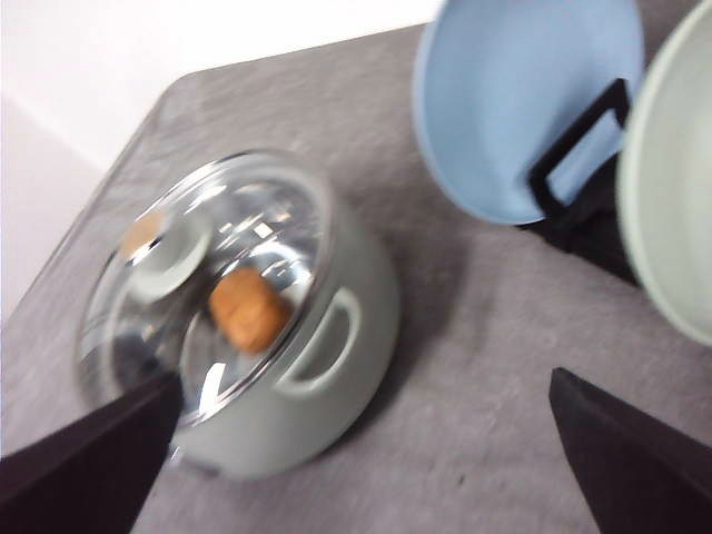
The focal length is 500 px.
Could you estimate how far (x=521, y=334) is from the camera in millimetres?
387

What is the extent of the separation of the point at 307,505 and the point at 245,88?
0.654m

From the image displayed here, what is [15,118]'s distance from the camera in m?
1.334

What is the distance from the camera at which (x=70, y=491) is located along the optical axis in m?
0.076

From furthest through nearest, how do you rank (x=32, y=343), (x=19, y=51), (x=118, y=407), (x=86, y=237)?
(x=19, y=51) > (x=86, y=237) > (x=32, y=343) > (x=118, y=407)

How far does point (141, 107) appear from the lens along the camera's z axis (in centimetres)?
115.2

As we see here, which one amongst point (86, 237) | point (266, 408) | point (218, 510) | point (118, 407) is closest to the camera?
point (118, 407)

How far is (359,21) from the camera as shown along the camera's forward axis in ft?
2.364

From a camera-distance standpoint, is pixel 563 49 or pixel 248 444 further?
pixel 563 49

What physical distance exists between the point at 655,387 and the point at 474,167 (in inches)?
7.66

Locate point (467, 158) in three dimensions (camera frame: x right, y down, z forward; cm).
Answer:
(7.7, -8.1, 38.0)

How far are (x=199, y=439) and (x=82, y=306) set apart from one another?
47.7 cm

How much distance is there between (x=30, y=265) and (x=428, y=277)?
4.472 ft

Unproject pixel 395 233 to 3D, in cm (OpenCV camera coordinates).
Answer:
(3.0, -3.3, 50.3)

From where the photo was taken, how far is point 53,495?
2.84 inches

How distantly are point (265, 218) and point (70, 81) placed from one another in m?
1.005

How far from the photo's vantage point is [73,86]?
3.897 feet

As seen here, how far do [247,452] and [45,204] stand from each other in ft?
4.517

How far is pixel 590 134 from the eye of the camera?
41.1 cm

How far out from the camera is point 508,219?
1.290ft

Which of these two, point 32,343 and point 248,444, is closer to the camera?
point 248,444

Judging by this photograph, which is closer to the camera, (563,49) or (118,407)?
(118,407)

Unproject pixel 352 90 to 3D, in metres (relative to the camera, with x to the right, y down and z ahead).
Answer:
(-0.018, -0.233, 0.670)
